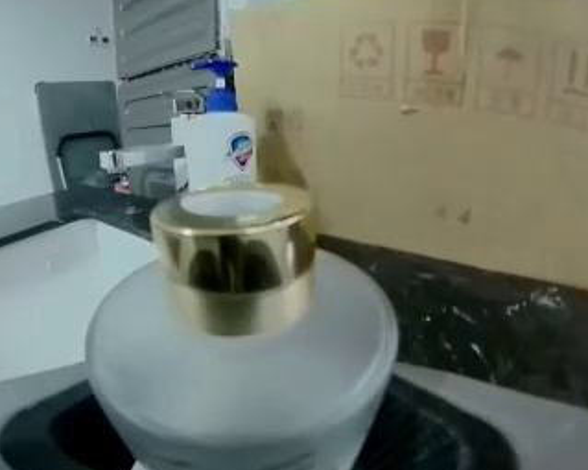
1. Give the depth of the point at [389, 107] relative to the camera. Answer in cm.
Its depth is about 23.9 cm.
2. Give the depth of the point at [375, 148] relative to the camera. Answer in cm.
Its depth is about 26.5 cm.
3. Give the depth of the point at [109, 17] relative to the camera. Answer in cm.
Its depth is about 158.8 cm.
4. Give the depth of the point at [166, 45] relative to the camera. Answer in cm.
Its depth is about 63.5 cm.
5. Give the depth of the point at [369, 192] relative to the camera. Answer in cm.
Its depth is about 29.3 cm.
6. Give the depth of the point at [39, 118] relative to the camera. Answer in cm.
Its depth is about 138.4 cm.
